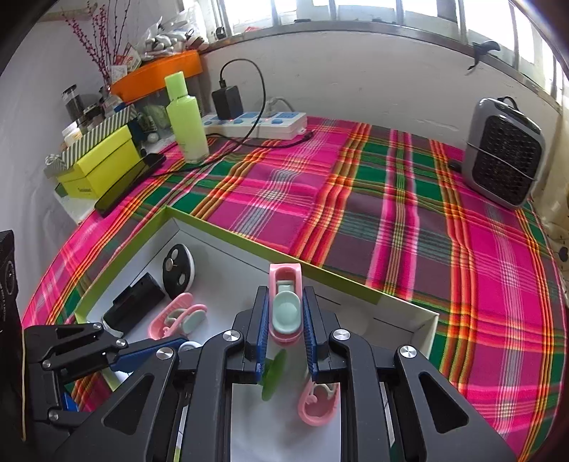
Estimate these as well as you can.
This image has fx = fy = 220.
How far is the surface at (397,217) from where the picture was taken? Somewhere near 191 millimeters.
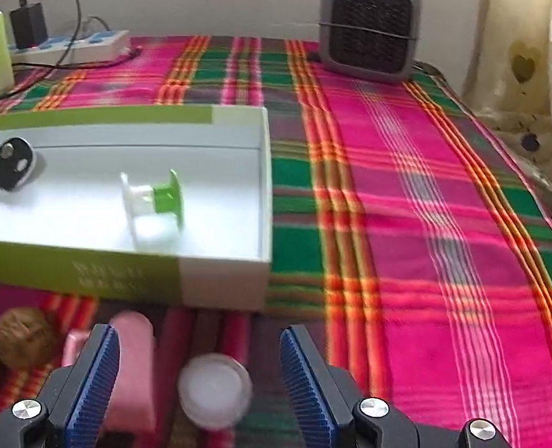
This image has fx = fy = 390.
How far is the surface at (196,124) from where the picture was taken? Somewhere near 267 millimeters.
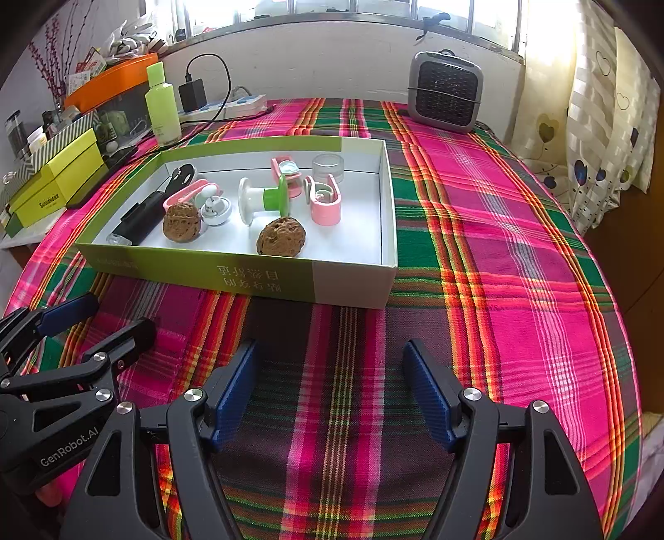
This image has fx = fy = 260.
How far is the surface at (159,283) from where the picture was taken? Somewhere near 148 millimeters.
